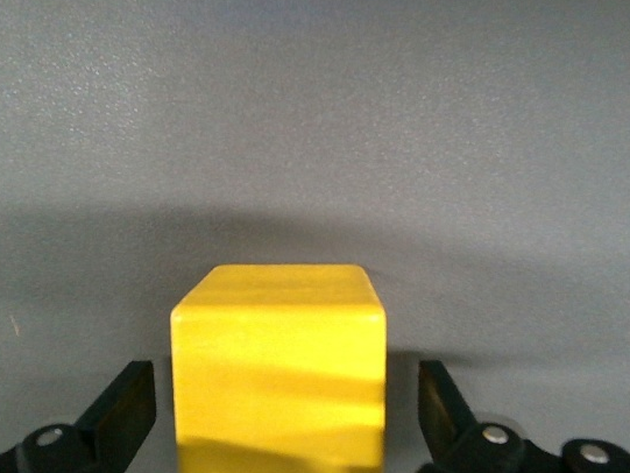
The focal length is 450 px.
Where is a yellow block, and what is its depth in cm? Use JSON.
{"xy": [278, 346], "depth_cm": 10.0}
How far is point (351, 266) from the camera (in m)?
0.147
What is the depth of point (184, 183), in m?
0.148
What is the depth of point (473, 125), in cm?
14.7
